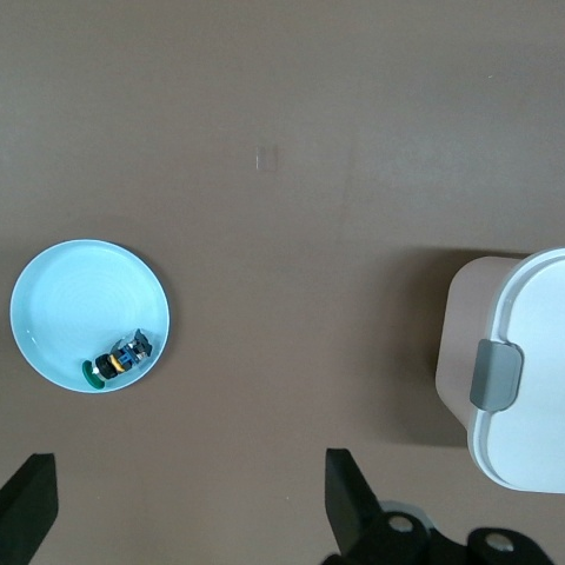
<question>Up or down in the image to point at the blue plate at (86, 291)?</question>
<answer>up</answer>
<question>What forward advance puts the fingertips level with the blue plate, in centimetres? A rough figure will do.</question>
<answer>38</answer>
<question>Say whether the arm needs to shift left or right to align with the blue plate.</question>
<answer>left</answer>
